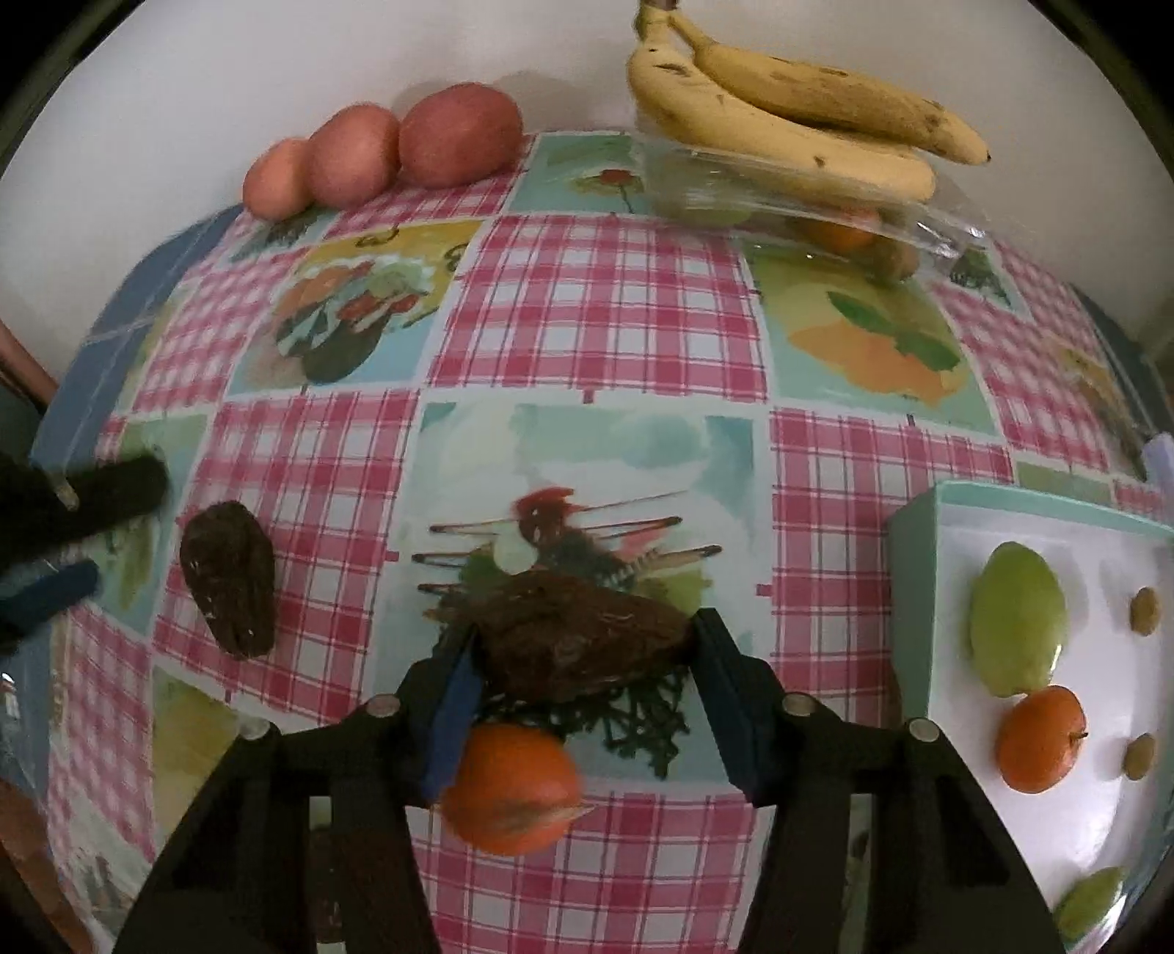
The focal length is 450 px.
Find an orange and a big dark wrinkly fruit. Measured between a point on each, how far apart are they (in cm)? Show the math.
Orange: pixel (509, 789), depth ≈ 9.0 cm
Big dark wrinkly fruit: pixel (579, 638), depth ≈ 10.1 cm
Difference across the image ≈ 4.0 cm
Depth difference = 10.1 − 9.0 = 1.1 cm
Distance = √(difference across the image² + depth difference²) = √(4.0² + 1.1²) = 4.1 cm
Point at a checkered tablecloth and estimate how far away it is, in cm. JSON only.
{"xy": [602, 315], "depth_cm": 16.0}
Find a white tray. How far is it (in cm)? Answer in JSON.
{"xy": [910, 587], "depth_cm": 10.2}
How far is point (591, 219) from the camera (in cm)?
19.4
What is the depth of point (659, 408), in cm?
14.4
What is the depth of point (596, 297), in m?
0.16
